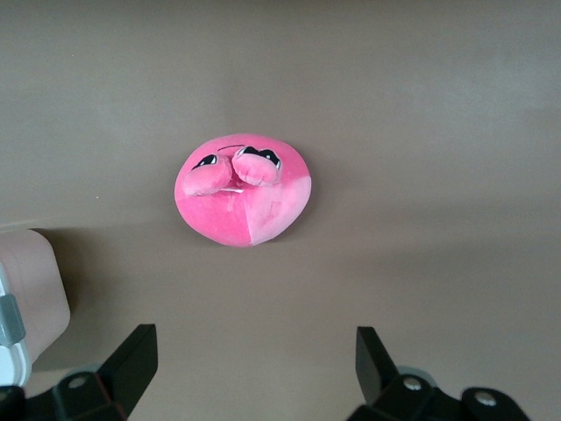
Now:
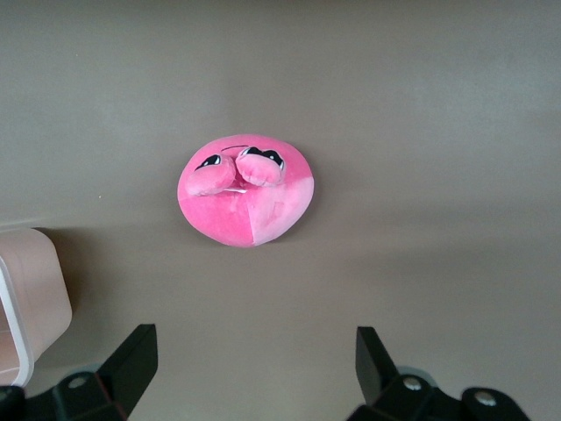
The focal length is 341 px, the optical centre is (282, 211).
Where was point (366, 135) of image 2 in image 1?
[364, 134]
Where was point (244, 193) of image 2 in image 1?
[240, 193]
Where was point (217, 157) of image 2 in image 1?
[214, 157]
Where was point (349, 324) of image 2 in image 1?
[349, 323]
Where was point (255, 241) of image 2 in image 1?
[252, 241]
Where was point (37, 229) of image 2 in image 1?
[34, 230]
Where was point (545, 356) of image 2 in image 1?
[544, 354]
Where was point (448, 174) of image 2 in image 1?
[446, 173]
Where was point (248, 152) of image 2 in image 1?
[244, 151]
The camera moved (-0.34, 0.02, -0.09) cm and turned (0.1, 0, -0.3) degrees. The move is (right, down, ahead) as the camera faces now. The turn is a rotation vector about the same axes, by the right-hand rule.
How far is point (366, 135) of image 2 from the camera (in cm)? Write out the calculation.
Same point in image 1: (364, 134)
Lens distortion: small
Without the rotation = (364, 134) rotated by (-0.1, 0, 0.3) degrees = (364, 135)
Shift in x = 364 - 366 = -2 px, too small to triangulate
Estimated depth ≈ 52.6 cm
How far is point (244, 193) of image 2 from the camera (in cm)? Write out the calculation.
Same point in image 1: (240, 193)
Lens distortion: small
Without the rotation = (240, 193) rotated by (-0.1, 0, 0.3) degrees = (240, 193)
Shift in x = 240 - 244 = -4 px, too small to triangulate
Estimated depth ≈ 40.5 cm
